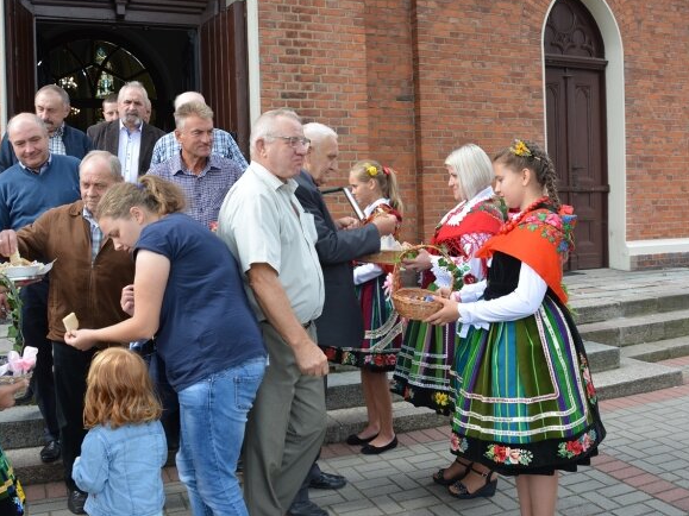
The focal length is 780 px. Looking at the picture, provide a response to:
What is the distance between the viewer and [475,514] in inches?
163

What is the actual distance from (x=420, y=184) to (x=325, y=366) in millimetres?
5992

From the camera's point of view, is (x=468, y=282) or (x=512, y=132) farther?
(x=512, y=132)

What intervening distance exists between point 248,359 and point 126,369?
467 millimetres

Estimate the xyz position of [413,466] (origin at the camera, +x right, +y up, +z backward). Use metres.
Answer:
(0.42, -1.28, -4.83)

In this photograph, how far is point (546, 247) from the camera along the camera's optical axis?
135 inches

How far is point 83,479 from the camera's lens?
9.60ft

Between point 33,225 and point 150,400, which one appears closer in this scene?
point 150,400

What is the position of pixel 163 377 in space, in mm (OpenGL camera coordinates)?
(-770, -509, -3320)

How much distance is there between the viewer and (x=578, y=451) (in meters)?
3.46

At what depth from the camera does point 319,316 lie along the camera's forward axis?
13.1 ft

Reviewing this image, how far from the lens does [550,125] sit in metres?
10.6

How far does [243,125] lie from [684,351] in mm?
4946

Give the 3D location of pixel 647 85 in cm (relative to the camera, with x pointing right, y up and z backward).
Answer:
(418, 239, -1088)

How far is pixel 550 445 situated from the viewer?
3431 millimetres

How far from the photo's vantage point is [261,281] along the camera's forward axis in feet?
10.5

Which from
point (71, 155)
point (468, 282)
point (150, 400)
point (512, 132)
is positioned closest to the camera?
point (150, 400)

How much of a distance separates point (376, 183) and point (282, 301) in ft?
6.10

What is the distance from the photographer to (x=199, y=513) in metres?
3.32

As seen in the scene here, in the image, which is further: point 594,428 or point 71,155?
point 71,155

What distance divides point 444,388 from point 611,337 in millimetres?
3642

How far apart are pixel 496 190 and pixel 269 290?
51.3 inches

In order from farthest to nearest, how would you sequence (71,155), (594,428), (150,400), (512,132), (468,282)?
(512,132) → (71,155) → (468,282) → (594,428) → (150,400)
